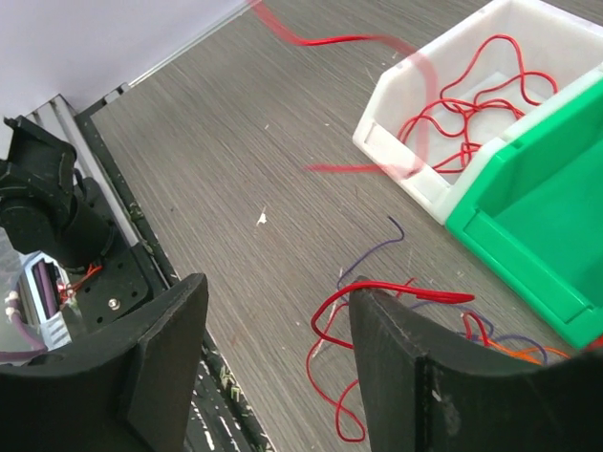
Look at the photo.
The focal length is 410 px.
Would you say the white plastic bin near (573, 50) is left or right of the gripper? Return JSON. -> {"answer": "right"}
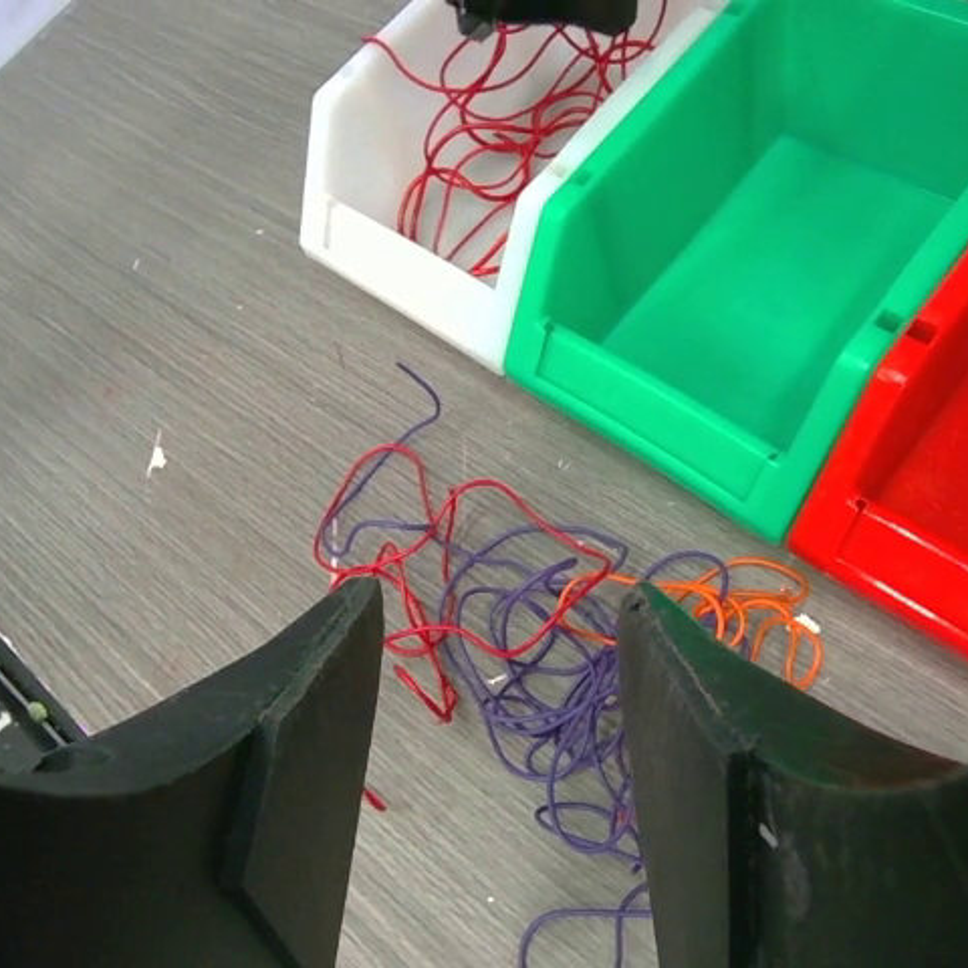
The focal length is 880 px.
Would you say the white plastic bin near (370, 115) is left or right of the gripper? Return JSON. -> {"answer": "left"}
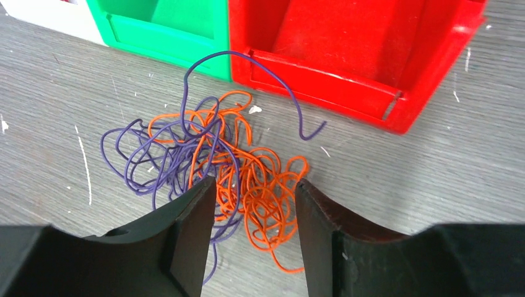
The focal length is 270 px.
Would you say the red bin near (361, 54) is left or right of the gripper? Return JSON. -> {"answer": "right"}
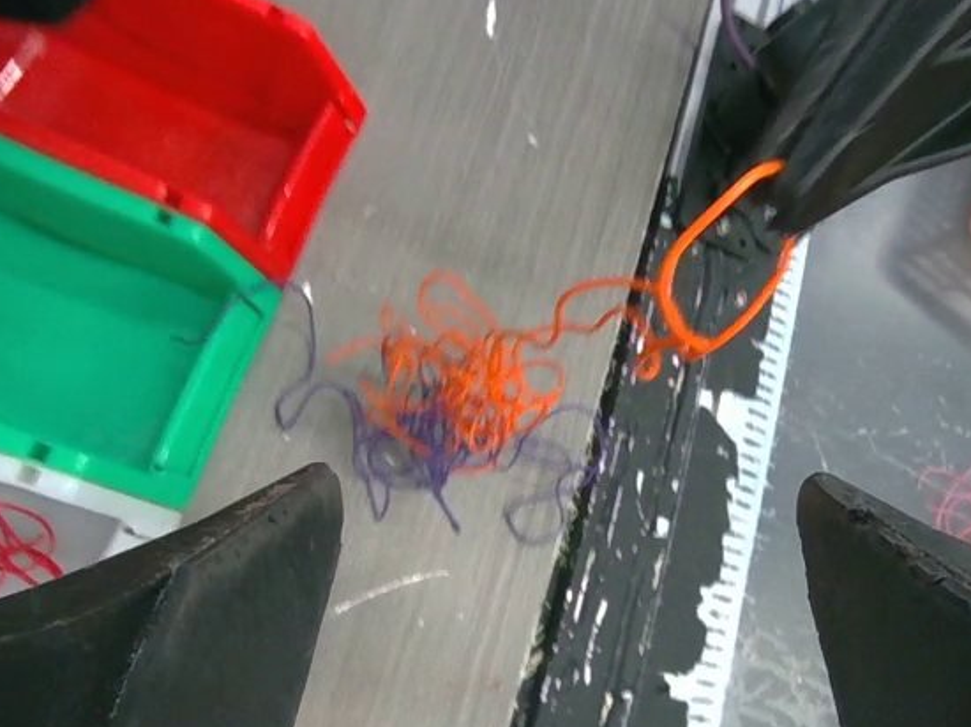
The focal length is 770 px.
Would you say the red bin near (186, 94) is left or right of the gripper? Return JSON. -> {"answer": "left"}
